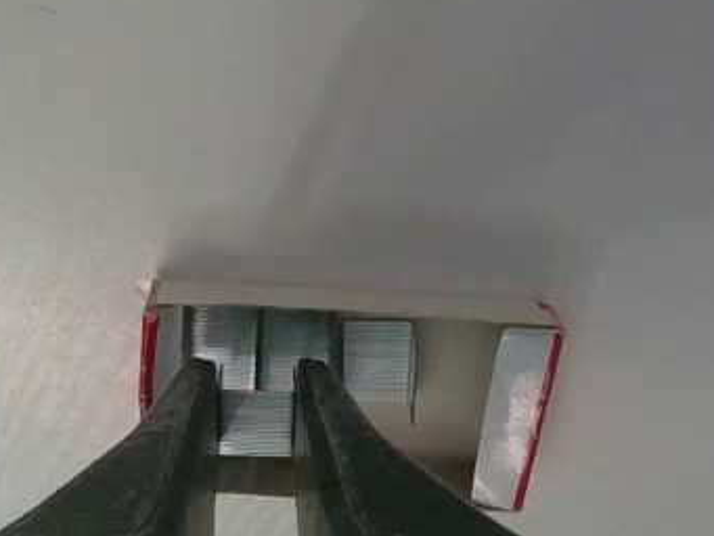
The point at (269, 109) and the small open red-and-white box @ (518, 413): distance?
approx. 6.6 centimeters
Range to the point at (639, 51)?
approx. 13.9 centimeters
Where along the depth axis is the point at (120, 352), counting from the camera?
approx. 15.7 centimeters
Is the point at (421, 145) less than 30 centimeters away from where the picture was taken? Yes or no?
yes
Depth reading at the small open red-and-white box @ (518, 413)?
approx. 15.6 centimeters
